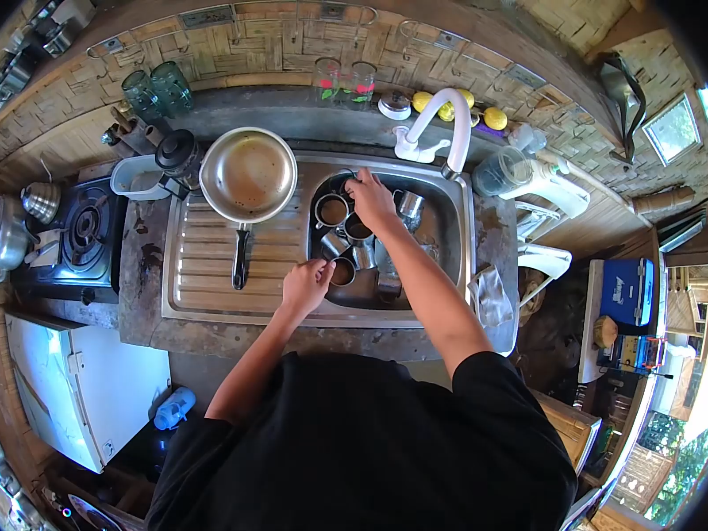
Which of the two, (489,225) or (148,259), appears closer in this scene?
(148,259)

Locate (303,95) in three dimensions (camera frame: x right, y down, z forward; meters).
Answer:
(-0.096, -0.346, 0.468)

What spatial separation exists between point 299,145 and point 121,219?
49.2cm

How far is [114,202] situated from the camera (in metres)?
0.485

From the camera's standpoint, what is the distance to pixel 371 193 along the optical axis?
19.86 inches

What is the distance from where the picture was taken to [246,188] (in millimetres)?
546

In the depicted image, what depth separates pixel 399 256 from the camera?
1.479 feet

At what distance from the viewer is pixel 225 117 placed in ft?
1.536

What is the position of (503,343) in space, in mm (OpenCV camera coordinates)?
(413, 205, 641)

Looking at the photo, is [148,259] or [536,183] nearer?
[148,259]

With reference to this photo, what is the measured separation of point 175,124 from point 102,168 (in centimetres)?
36.7

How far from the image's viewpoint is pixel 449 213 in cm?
67.1

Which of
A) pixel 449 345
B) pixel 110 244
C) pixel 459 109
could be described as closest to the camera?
pixel 459 109

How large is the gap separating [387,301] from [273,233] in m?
0.323

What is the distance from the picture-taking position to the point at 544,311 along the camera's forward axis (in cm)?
164.4

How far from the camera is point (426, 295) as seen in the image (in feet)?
1.318

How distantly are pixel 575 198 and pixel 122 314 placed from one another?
55.82 inches

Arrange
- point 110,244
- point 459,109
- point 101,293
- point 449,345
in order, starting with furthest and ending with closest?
point 101,293 → point 110,244 → point 449,345 → point 459,109

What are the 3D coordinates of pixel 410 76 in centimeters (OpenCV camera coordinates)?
(12.5, -39.7, 46.4)

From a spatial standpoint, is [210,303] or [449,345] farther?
[210,303]

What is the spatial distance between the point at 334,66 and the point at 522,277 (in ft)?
4.803

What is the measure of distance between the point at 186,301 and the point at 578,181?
4.036 ft

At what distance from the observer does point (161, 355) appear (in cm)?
109.6
